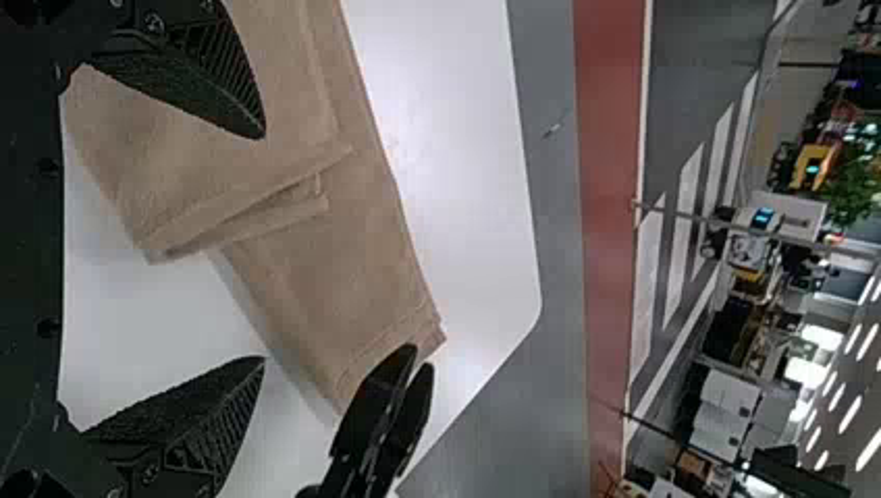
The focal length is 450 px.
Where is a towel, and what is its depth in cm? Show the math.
Location: (285, 200)
Edges: (166, 260), (384, 158)
Apparent span = √((384 − 166)² + (260 − 158)²) = 241 px
Real span ≈ 19.5 cm
Distance from the camera = focal length × real span ÷ apparent span = 450 × 19.5 ÷ 241 = 36.4 cm
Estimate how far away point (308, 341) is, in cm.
40.7
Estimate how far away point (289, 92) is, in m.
0.33
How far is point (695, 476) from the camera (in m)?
7.00
